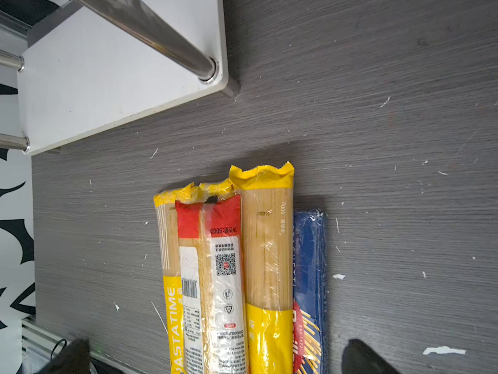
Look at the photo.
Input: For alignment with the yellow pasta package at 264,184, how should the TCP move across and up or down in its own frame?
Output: 4.5 cm right, 3.2 cm down
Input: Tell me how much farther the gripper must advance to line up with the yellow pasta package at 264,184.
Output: ~21.9 cm
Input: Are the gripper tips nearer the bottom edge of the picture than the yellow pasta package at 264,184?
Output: yes
